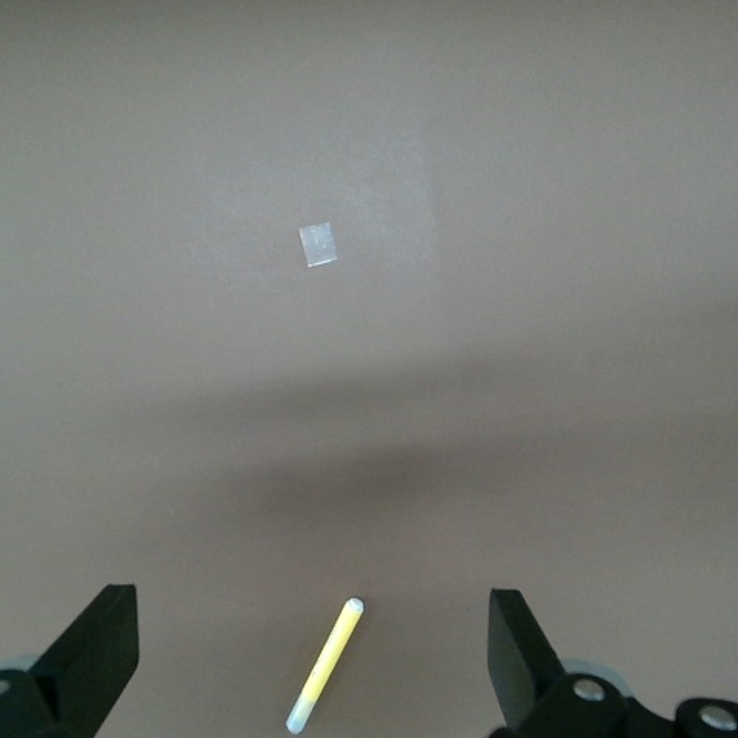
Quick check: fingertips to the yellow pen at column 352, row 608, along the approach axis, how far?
32.5 centimetres.
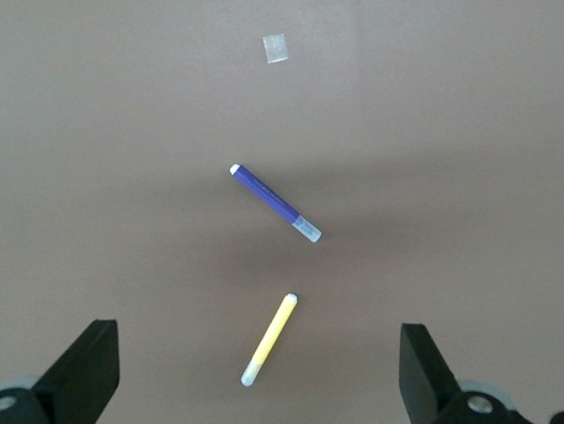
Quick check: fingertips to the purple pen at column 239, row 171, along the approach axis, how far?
39.9 centimetres.
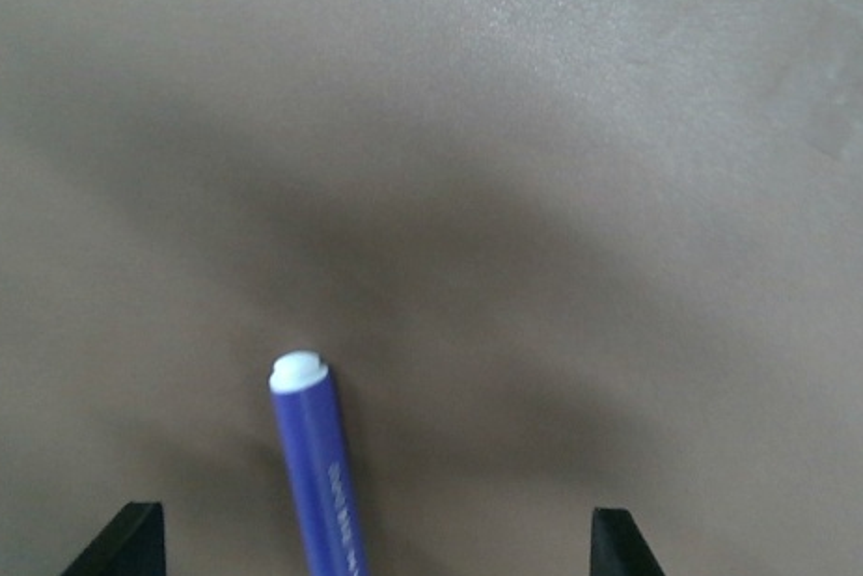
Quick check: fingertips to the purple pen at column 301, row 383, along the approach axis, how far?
2.1 centimetres.
